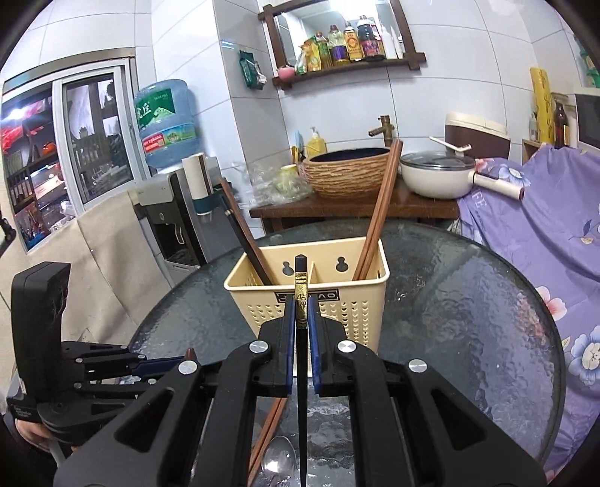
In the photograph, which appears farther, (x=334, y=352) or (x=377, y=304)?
(x=377, y=304)

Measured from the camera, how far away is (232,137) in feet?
2.885

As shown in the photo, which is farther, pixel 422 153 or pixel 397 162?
pixel 422 153

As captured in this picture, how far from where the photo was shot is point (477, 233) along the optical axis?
1.807ft

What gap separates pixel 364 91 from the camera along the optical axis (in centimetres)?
91.3

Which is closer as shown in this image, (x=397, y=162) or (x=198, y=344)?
(x=397, y=162)

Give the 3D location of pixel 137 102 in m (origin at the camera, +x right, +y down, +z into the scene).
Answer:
(-0.694, -0.594, 0.666)

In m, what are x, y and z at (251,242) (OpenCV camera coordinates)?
(-0.052, 0.001, 0.246)

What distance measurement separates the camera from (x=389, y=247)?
490 mm

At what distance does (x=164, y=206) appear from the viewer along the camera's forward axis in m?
0.837

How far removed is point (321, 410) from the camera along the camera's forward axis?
0.212m

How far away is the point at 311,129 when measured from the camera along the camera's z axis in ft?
3.688

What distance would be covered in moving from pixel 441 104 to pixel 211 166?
3.652 ft

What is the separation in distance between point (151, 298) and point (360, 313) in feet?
3.858

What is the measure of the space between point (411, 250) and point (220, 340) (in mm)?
421

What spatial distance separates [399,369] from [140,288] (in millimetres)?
1215

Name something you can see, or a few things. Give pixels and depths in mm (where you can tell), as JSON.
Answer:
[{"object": "metal spoon", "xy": [278, 465]}, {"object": "purple floral cloth", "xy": [544, 240]}, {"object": "wooden counter", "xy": [353, 206], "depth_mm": 749}, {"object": "cream perforated utensil holder", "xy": [311, 296]}]

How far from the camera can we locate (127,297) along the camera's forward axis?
869 mm
